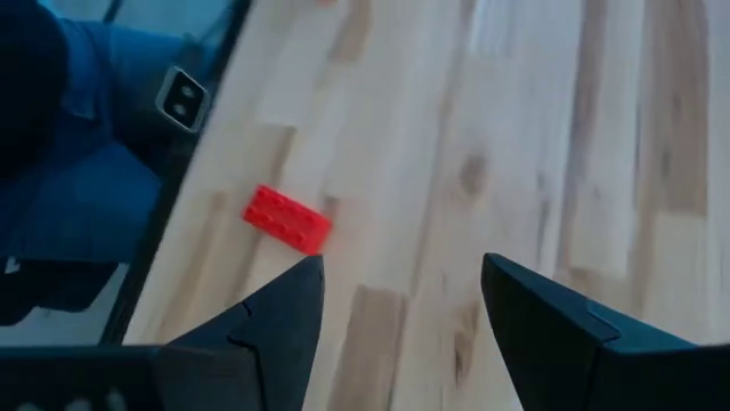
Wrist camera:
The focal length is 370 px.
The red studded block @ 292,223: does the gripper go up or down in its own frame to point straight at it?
down
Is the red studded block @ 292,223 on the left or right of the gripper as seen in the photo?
left
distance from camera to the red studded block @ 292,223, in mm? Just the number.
278
